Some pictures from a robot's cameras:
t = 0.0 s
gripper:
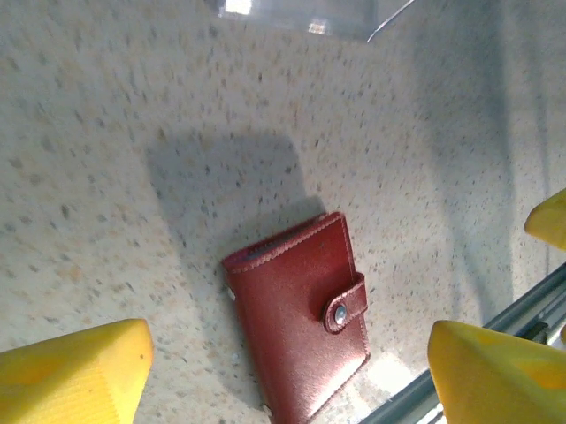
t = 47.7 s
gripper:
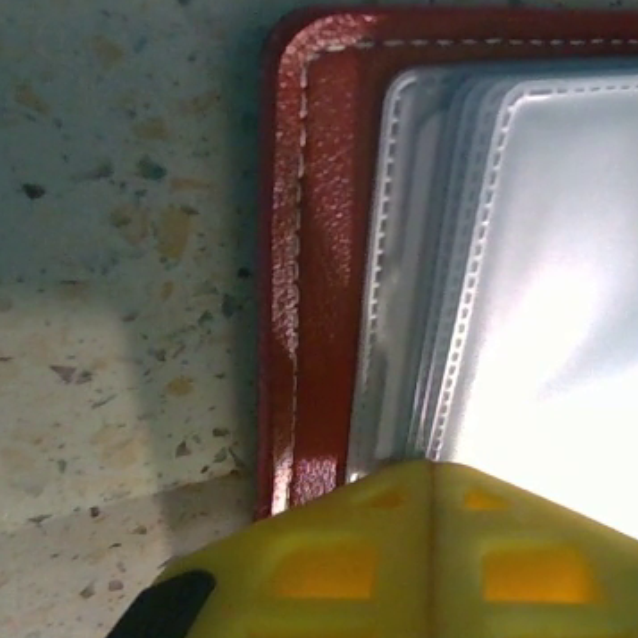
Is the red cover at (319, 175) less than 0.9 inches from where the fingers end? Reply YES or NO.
NO

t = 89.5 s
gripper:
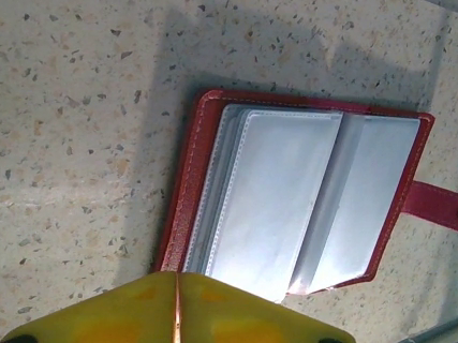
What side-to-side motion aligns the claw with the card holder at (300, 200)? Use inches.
2 inches to the right

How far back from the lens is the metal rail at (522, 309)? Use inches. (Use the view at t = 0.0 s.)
~16 inches

